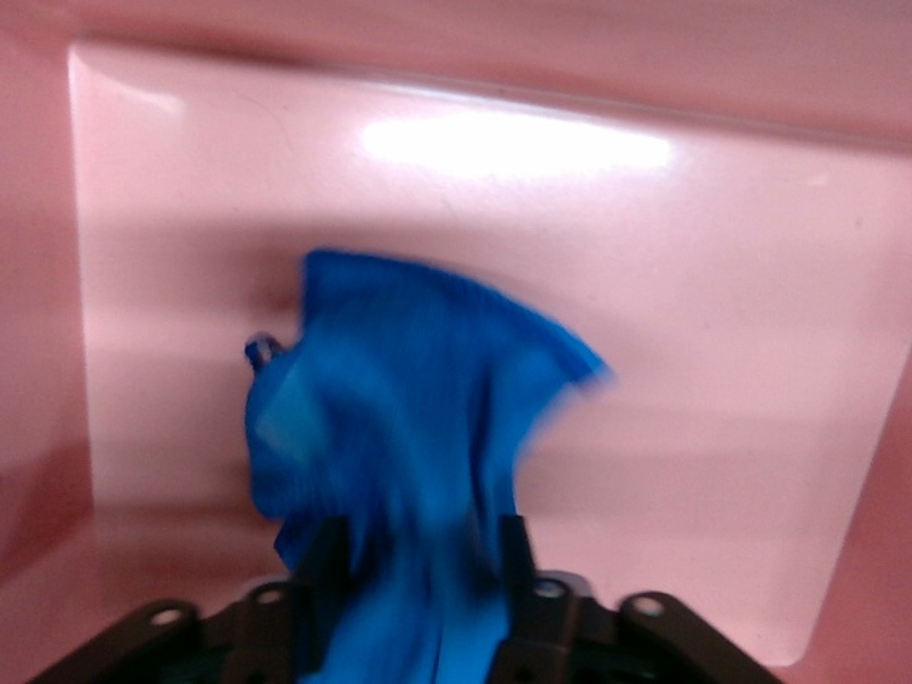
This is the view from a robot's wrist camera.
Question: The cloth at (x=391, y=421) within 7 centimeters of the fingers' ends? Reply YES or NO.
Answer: YES

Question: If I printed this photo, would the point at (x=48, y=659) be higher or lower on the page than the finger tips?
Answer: The point at (x=48, y=659) is lower in the photo.

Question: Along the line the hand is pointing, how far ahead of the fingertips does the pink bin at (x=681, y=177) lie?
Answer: 1.1 inches or so.

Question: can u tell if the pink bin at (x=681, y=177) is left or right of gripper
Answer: That's right.

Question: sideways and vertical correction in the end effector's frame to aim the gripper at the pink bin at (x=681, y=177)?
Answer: Move 3.3 inches right and 4.4 inches up.

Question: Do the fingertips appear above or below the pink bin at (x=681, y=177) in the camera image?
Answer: In the camera image, the fingertips are below the pink bin at (x=681, y=177).

